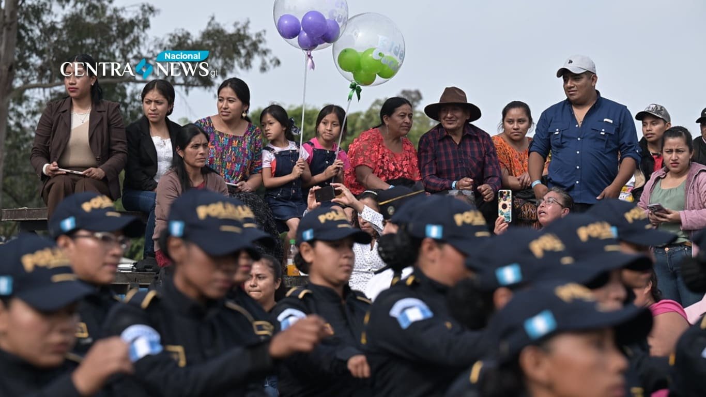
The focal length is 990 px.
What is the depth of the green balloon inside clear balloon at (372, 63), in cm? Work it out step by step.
Edge pixels: (372, 47), (372, 74)
Physical size: about 30.3 cm
Apparent size = 74 - 47 = 27 px
Distance from the camera = focal length * physical size / apparent size = 990 * 30.3 / 27 = 1111.0 cm
